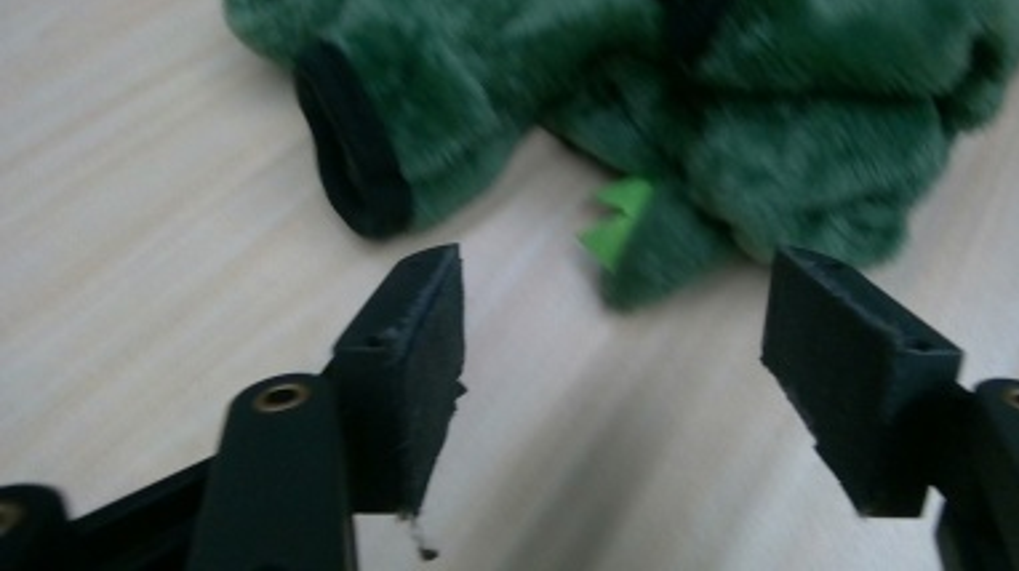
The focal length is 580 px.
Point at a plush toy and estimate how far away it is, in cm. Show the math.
Position in the image: (766, 68)
Opposite edges: (308, 120), (988, 120)
Size in the image = 988 − 308 = 680 px
Real size ≈ 17.4 cm
Depth = focal length × real size ÷ size in the image = 580 × 17.4 ÷ 680 = 14.8 cm
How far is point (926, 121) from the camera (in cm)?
14.2
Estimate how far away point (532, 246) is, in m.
0.16
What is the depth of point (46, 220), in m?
0.17
